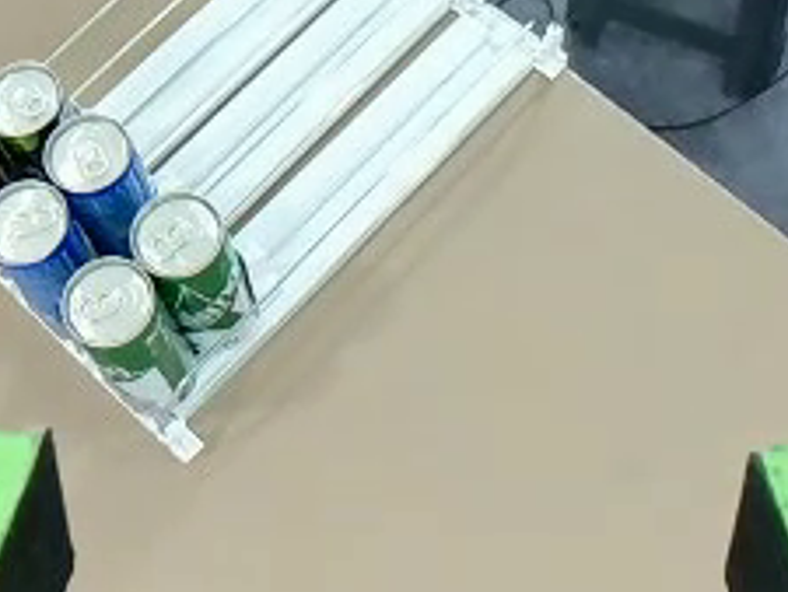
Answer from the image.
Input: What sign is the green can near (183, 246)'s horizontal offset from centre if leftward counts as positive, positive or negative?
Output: positive
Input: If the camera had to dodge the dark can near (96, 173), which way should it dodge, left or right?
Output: right
